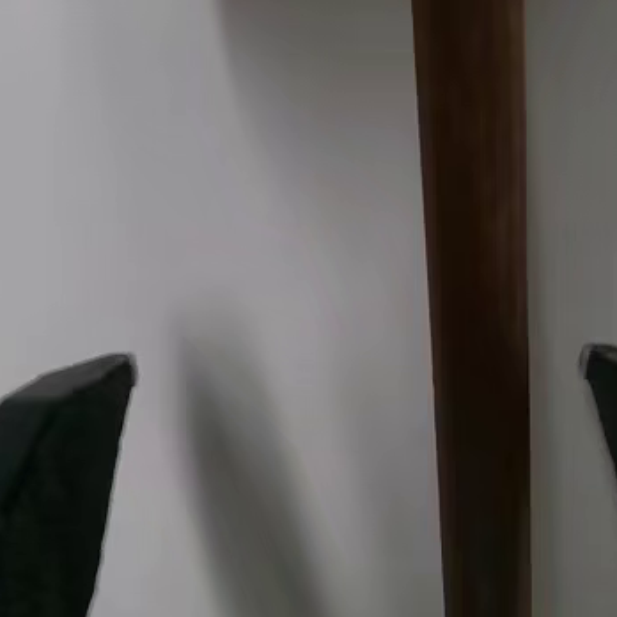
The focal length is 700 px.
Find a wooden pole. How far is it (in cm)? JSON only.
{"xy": [468, 311], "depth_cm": 8.8}
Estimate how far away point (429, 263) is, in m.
0.09
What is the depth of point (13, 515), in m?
0.06
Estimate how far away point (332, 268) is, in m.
0.12
